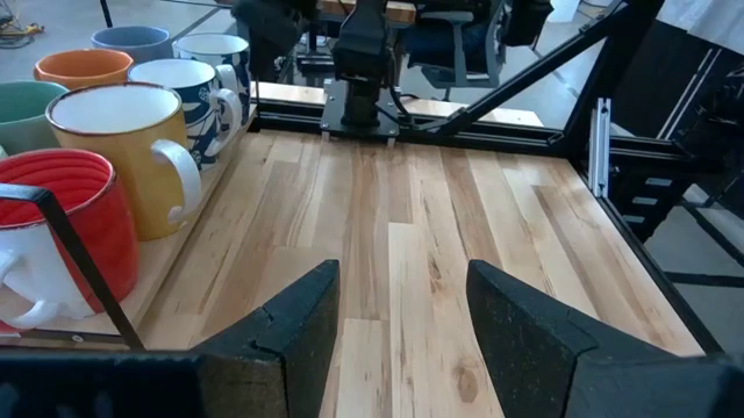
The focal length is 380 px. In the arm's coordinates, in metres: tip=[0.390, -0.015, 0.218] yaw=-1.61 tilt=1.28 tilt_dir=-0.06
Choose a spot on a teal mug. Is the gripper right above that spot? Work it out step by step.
Teal mug: pixel (27, 135)
Spot straight below the gripper: below the image
Gap right in the image ≈ -0.291 m
Gap up in the image ≈ 0.205 m
Image right, in the arm's axes = (cos(yaw), sin(yaw)) = (cos(-1.61), sin(-1.61)) = (-0.039, -0.999)
Image up, in the arm's axes = (-sin(yaw), cos(yaw)) = (0.999, -0.039)
Move = gap right · image right + gap up · image up = -0.291 · (-0.039, -0.999) + 0.205 · (0.999, -0.039) = (0.216, 0.283) m
Target = tip + move = (0.390, -0.015) + (0.216, 0.283) = (0.606, 0.268) m
Length of the move = √(0.216² + 0.283²) = 0.356 m
Lined up (within 0.02 m)? 0.356 ≥ 0.02, so no
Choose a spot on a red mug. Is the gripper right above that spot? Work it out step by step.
Red mug: pixel (44, 289)
Spot straight below the gripper: below the image
Gap right in the image ≈ -0.213 m
Gap up in the image ≈ 0.085 m
Image right, in the arm's axes = (cos(yaw), sin(yaw)) = (cos(-1.61), sin(-1.61)) = (-0.039, -0.999)
Image up, in the arm's axes = (-sin(yaw), cos(yaw)) = (0.999, -0.039)
Move = gap right · image right + gap up · image up = -0.213 · (-0.039, -0.999) + 0.085 · (0.999, -0.039) = (0.093, 0.209) m
Target = tip + move = (0.390, -0.015) + (0.093, 0.209) = (0.483, 0.194) m
Length of the move = √(0.093² + 0.209²) = 0.229 m
Lined up (within 0.02 m)? 0.229 ≥ 0.02, so no
